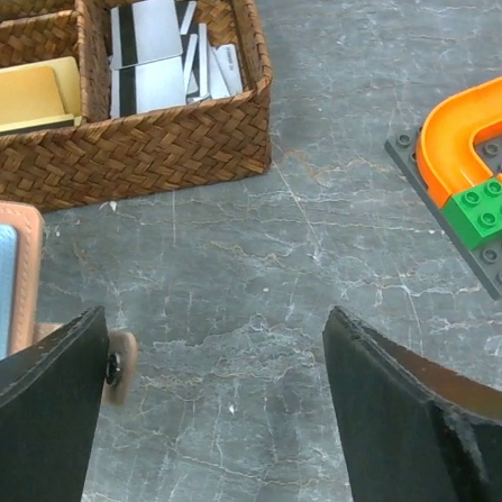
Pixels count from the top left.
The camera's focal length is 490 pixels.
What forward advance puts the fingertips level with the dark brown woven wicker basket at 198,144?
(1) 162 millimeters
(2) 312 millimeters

1

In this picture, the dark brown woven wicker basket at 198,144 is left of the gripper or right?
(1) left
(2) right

1

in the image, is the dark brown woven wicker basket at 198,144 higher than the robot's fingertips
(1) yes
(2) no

1

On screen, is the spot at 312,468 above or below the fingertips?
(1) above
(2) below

2

